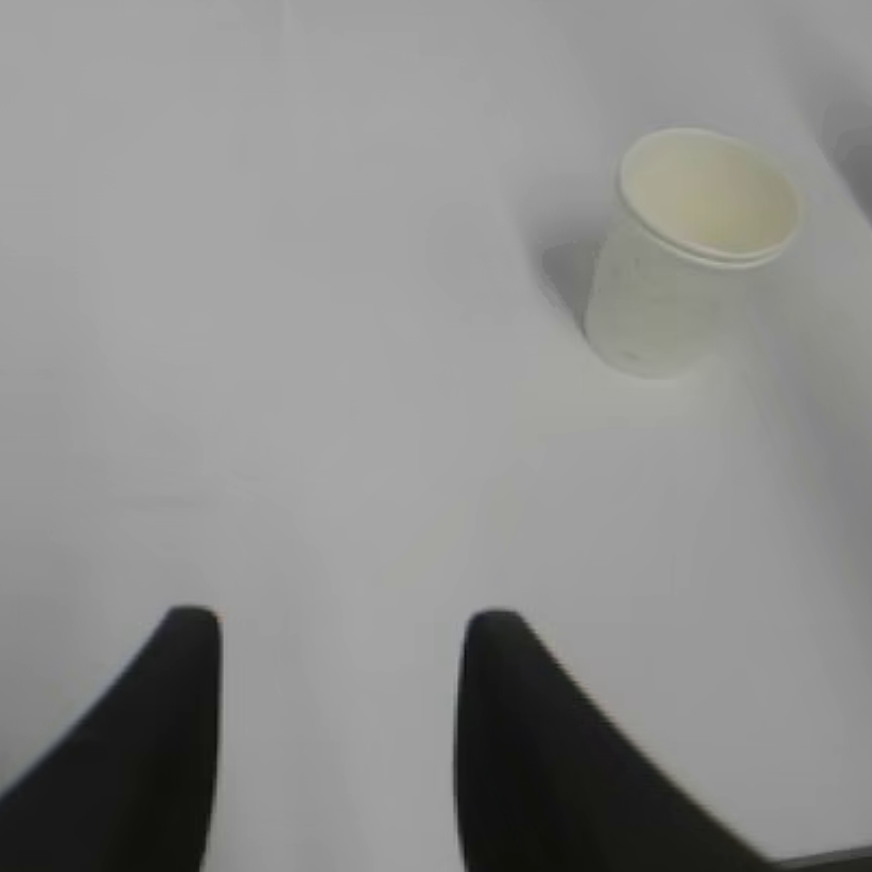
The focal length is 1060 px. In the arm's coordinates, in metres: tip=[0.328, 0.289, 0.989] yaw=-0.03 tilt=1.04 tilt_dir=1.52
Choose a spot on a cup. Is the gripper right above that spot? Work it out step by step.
Cup: at (686, 248)
Spot straight below the gripper: below the image
Offset right in the image ≈ 0.128 m
Offset up in the image ≈ 0.228 m
Image right, in the arm's axes = (cos(yaw), sin(yaw)) = (cos(-0.03), sin(-0.03)) = (1.000, -0.030)
Image up, in the arm's axes = (-sin(yaw), cos(yaw)) = (0.030, 1.000)
Move = offset right × image right + offset up × image up = 0.128 × (1.000, -0.030) + 0.228 × (0.030, 1.000) = (0.135, 0.224) m
Target = tip + move = (0.328, 0.289) + (0.135, 0.224) = (0.463, 0.513) m
Length of the move = √(0.135² + 0.224²) = 0.262 m
Lined up (within 0.02 m)? 0.262 ≥ 0.02, so no
